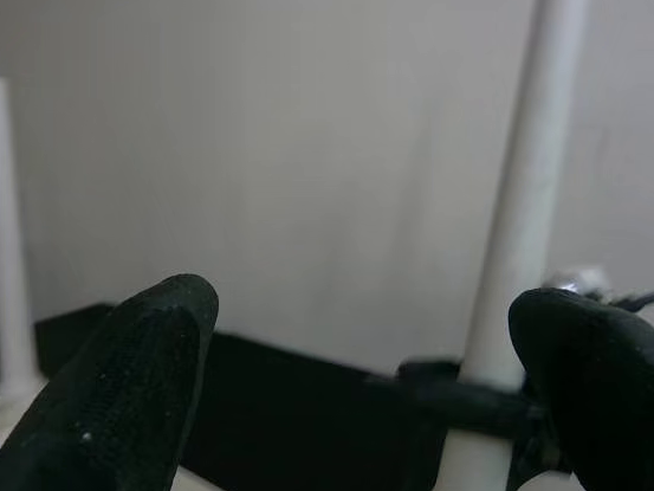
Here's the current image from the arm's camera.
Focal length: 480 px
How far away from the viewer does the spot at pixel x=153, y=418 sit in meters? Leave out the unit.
0.069
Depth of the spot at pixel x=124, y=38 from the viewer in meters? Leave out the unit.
0.856
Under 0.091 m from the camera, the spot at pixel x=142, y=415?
Yes.
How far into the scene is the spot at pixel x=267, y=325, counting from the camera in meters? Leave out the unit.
0.820
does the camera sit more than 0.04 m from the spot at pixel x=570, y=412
Yes.
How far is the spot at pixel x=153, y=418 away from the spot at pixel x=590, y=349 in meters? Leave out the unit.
0.067
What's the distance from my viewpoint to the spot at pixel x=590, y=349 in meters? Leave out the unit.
0.077
